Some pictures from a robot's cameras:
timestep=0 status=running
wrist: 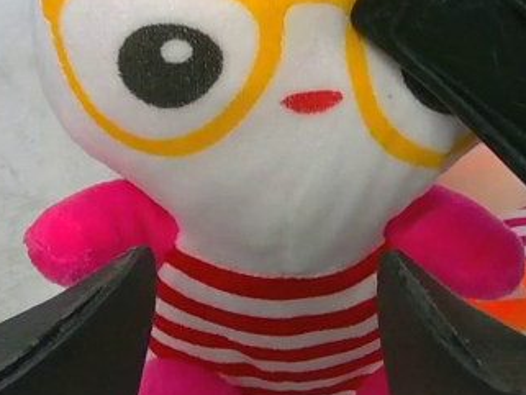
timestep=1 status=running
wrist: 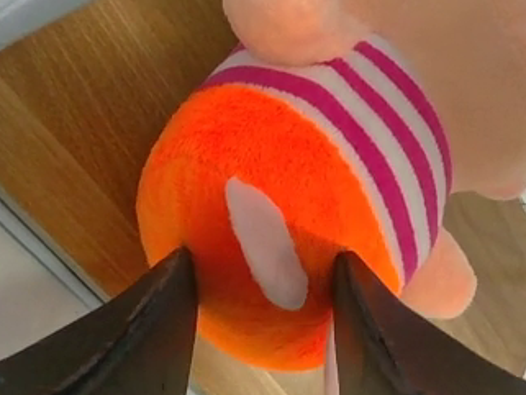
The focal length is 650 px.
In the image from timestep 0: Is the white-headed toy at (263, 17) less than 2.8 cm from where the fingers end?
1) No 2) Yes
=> 1)
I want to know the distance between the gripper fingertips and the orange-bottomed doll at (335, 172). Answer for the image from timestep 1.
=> 2.7 cm
